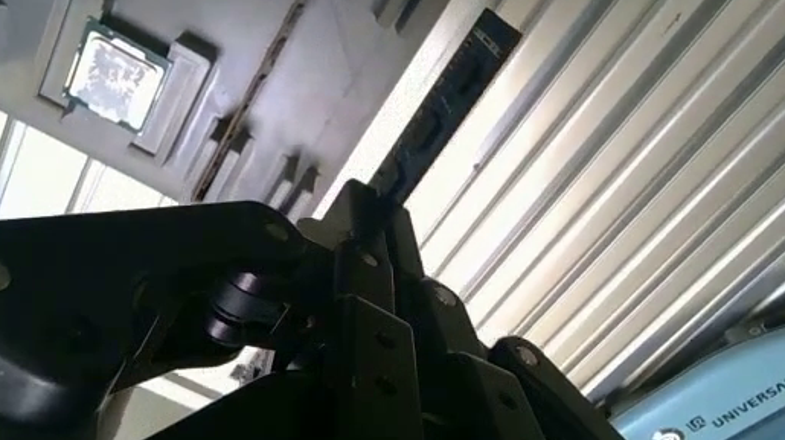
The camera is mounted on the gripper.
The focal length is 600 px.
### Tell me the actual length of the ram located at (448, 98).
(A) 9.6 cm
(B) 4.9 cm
B

